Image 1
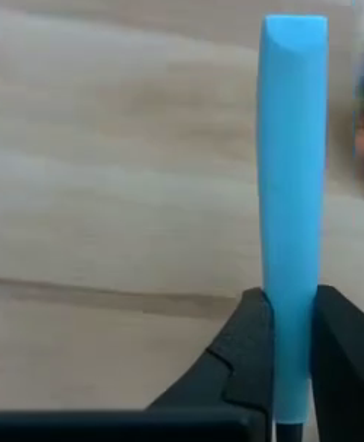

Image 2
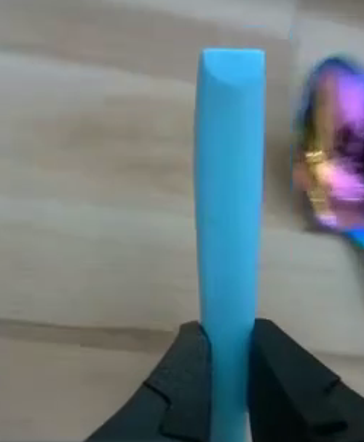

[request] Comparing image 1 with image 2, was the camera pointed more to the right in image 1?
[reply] no
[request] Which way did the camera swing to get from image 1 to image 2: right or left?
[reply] right
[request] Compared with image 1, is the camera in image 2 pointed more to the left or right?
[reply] right
